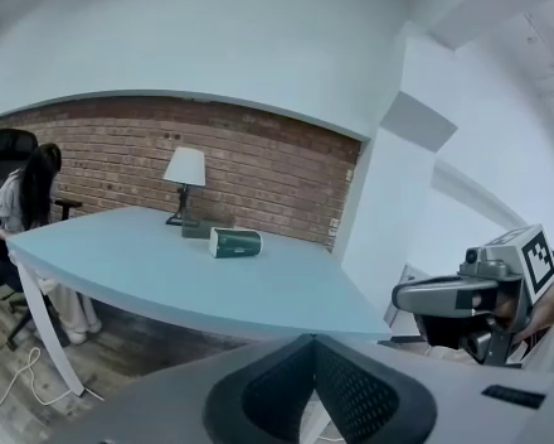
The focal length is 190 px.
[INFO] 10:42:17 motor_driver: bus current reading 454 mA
From this vantage point, how far off is the spot at pixel (402, 228)?
roughly 92.2cm

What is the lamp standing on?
The pale blue table.

Distance from camera: which is greater, the spot at pixel (263, 332) or the spot at pixel (266, 275)?
the spot at pixel (266, 275)

How far back from the lens is the spot at pixel (305, 96)?
roughly 91.3cm

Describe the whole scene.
A light blue table holds a lamp with a white shade, a dark green cylindrical item lying on its side and a low box-like object. Behind it is a brick wall with white wall above, and a person with long dark hair sits at the left. Dark gripper fingers show at the bottom, and another gripper device with a black and white square marker is at the right.

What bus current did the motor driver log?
The motor driver logged a bus current of 454 mA.

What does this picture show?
It shows a pale blue table with a few objects on it in a room with a brick wall, seen from a gripper's camera.

Given the point seen at (236, 242) and the spot at pixel (173, 164), return the one farther from the camera.
the spot at pixel (173, 164)

